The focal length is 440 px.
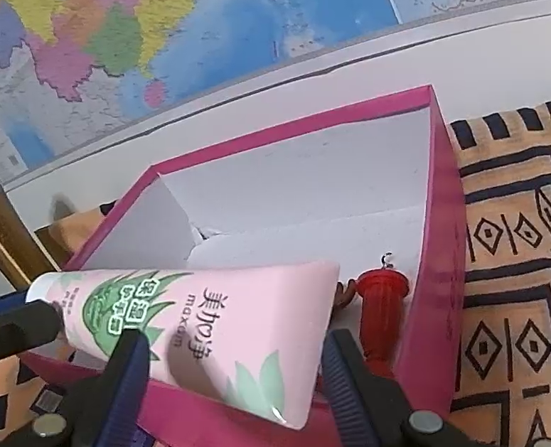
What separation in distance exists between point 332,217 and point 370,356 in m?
0.17

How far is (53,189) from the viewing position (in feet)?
2.21

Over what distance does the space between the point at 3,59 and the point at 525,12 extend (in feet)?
2.12

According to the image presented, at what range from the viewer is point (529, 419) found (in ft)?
0.61

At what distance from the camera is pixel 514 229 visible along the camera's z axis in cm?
29.7

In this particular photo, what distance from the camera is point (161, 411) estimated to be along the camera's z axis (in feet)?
0.68

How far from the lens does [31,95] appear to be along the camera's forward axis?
0.55m

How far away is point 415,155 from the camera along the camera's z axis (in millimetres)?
330

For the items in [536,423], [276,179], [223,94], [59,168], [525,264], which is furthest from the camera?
[59,168]

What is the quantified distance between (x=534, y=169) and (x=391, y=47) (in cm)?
15.2

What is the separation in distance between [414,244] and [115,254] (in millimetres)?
264

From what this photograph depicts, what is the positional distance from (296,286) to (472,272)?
8.11 inches

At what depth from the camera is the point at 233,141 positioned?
385mm

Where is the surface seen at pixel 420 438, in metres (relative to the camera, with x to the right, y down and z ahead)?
(0.028, 0.040, 0.073)

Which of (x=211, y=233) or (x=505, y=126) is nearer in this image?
(x=505, y=126)

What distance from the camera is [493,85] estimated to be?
320 mm

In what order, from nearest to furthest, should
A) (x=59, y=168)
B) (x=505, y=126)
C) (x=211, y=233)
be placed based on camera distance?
(x=505, y=126) < (x=211, y=233) < (x=59, y=168)

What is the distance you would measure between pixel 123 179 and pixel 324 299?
50.7 cm

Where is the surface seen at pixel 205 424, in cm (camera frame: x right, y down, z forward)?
(-3.3, 10.0, 19.9)

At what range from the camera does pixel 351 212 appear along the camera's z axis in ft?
1.29

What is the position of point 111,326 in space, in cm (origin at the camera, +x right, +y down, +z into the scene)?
(-5.9, 3.8, 14.9)

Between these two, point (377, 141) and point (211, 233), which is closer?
point (377, 141)

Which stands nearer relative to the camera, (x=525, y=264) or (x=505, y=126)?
(x=525, y=264)
